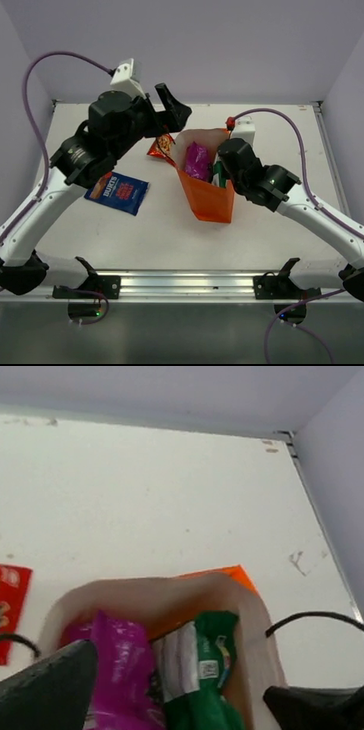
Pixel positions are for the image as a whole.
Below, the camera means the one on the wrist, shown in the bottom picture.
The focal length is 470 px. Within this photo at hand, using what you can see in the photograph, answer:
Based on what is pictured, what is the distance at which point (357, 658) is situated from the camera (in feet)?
2.44

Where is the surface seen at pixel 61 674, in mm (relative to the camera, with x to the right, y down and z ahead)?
(-31, 33, 124)

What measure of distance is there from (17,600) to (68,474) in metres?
0.20

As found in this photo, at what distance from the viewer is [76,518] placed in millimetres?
638

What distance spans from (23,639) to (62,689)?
1.447 ft

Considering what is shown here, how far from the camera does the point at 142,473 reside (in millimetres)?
720

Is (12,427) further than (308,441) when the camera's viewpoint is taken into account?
No

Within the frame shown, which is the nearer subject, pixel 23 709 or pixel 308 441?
pixel 23 709

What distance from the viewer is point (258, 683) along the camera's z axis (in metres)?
0.36

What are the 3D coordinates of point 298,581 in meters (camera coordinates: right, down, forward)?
(0.197, 0.057, 0.763)

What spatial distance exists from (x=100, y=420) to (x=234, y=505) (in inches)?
9.67

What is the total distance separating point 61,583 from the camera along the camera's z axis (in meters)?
0.59

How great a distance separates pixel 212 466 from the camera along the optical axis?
792mm

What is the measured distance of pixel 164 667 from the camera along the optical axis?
1.365 ft

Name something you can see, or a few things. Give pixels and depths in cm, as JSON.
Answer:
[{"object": "tabletop", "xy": [134, 491], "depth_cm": 69.9}, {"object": "open orange paper bag", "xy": [169, 602], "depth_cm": 39.1}]

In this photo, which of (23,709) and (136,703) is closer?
(23,709)

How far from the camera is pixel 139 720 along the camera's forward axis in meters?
0.37

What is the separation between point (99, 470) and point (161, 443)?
126 millimetres
